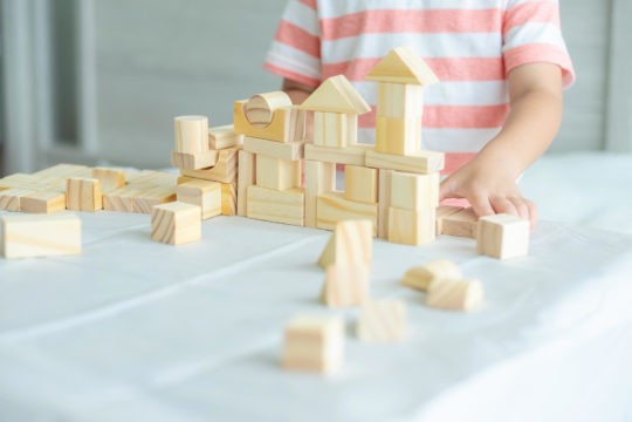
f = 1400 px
For the cube wooden block seen at <314, 344> versus the scattered block seen at <502, 236>, the deeper object is the scattered block.
From one end to the other, the peaked triangular roof piece seen at <403, 68> is roughly 5.0 cm.
The width across the scattered block seen at <502, 236> works out to 3.4 cm.
The camera depth at the peaked triangular roof piece seen at <403, 68> is 112.2 cm.
From the look of it, the rectangular wooden block seen at <276, 205> is 121.4 cm from the camera.
